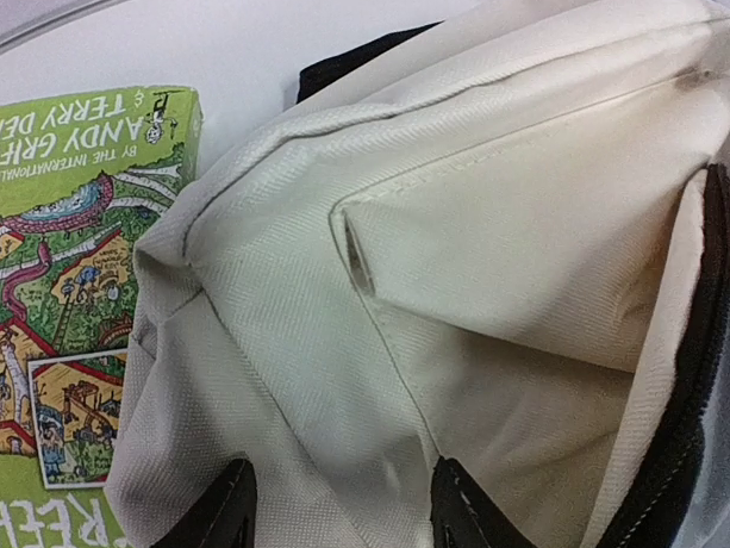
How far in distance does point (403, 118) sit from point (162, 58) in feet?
0.47

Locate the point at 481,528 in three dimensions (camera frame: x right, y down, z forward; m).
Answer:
(0.022, 0.047, 0.063)

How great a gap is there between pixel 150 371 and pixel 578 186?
12.9 centimetres

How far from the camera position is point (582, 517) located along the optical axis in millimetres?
98

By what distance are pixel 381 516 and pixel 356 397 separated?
3.4 centimetres

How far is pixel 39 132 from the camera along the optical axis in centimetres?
11.0

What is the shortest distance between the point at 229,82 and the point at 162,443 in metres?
0.15

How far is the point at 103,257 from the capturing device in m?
0.10

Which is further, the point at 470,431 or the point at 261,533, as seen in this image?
the point at 470,431

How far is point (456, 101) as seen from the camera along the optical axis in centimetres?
8.9

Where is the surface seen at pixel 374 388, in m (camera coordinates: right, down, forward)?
(0.003, 0.030, 0.102)

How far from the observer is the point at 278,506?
88 millimetres

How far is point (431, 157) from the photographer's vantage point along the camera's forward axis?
0.10m

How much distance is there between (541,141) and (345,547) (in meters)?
0.13

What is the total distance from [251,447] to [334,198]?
64 millimetres

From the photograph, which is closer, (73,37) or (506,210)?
(506,210)

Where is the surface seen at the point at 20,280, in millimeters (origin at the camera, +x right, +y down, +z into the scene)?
(-109, 2, 96)

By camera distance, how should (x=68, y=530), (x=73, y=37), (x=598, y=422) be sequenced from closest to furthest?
(x=68, y=530)
(x=598, y=422)
(x=73, y=37)

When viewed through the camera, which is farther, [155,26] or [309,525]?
[155,26]

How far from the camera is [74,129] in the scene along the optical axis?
0.372ft

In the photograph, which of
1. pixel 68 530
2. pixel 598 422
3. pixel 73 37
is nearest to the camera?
pixel 68 530

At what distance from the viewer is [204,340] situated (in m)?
0.09

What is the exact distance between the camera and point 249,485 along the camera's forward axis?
3.37 inches
